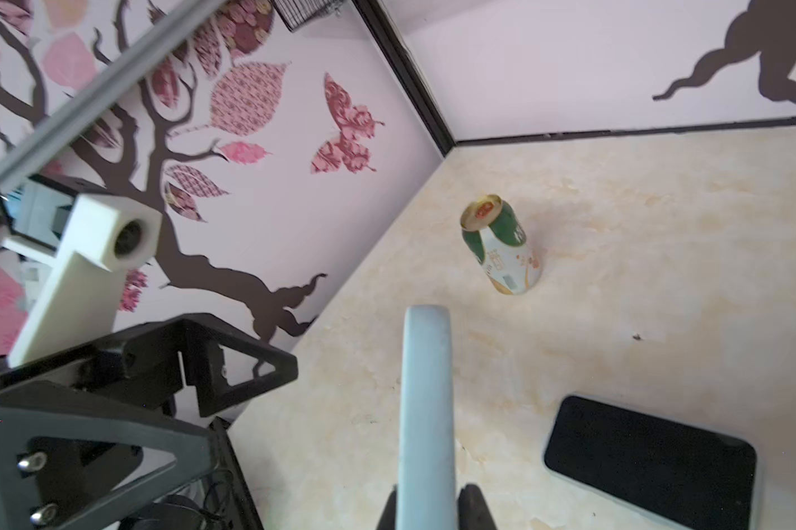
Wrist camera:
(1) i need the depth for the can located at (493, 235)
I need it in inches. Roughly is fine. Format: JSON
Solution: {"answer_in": 17}
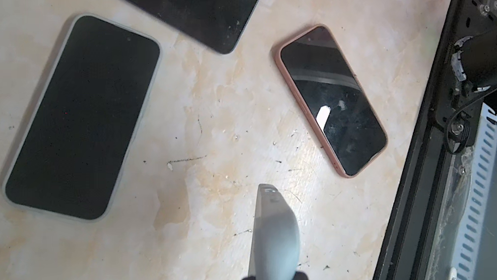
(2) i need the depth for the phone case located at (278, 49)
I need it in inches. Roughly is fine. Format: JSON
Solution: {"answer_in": 14}
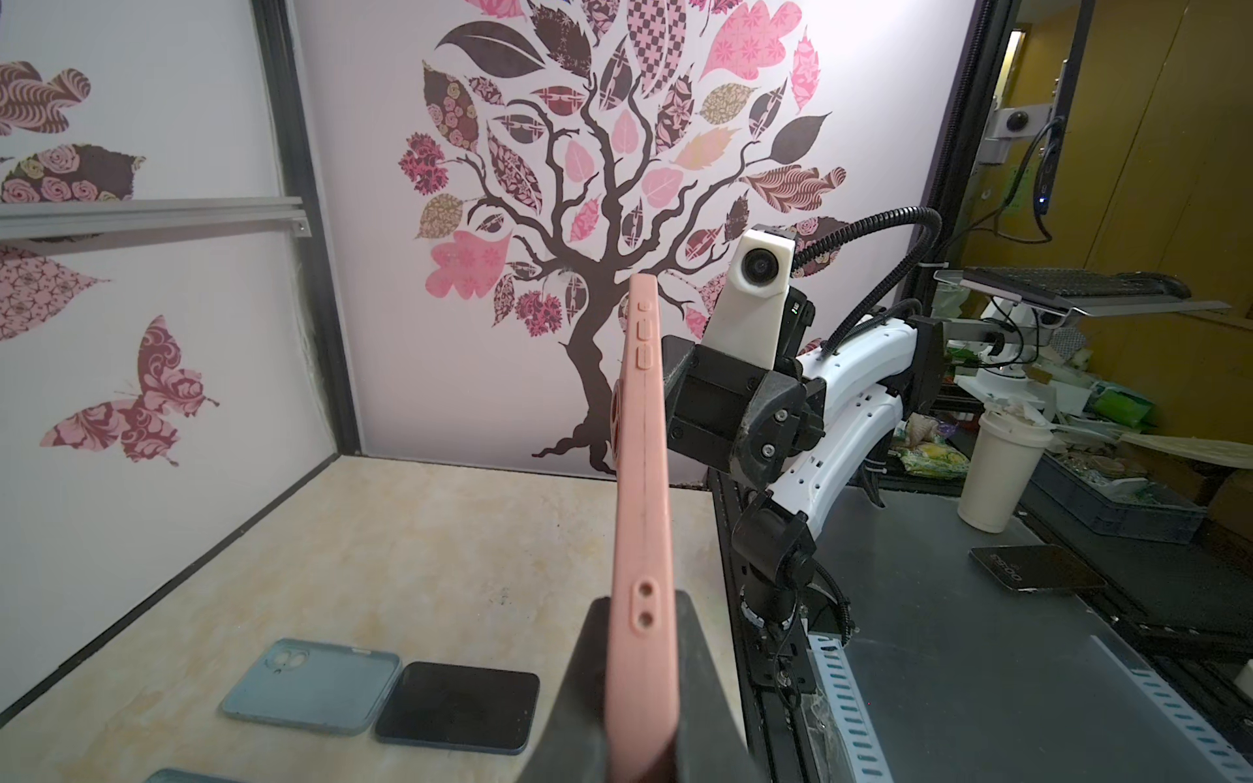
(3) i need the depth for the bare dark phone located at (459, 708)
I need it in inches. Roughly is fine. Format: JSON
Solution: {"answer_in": 17}
